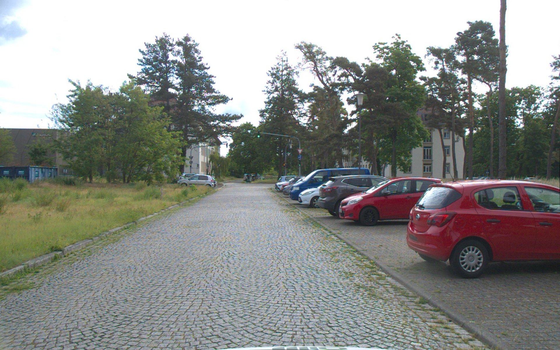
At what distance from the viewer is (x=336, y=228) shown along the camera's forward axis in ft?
46.8

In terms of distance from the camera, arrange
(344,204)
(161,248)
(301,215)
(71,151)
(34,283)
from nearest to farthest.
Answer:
(34,283), (161,248), (344,204), (301,215), (71,151)

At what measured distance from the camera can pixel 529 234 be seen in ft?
24.5

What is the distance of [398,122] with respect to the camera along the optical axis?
2380 inches

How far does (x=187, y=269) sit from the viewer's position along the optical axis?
24.9 ft

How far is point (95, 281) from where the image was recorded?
275 inches

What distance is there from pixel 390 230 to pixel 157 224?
7244 millimetres

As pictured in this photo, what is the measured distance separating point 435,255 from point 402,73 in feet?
183

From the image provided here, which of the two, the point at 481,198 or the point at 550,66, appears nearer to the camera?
the point at 481,198

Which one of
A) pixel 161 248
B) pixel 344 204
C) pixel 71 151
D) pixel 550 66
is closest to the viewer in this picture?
pixel 161 248

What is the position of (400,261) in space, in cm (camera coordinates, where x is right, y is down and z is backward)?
(217, 160, -885)

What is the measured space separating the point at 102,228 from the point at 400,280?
8.58m

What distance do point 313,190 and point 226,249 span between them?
14.7 meters

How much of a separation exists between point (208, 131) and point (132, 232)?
178 feet

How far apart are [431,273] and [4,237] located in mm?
9023

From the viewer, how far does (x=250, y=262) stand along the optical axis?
8.33 metres

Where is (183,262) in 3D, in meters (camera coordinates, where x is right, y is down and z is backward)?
(-1.75, 1.49, -8.16)

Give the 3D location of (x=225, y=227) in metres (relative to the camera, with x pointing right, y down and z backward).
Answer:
(-1.75, 1.57, -14.08)

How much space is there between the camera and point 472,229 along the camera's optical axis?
7394 mm

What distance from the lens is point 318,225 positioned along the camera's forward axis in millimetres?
15648

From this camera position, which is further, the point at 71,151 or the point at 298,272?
the point at 71,151

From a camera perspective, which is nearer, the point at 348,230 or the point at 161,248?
the point at 161,248

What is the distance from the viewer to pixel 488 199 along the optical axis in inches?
341
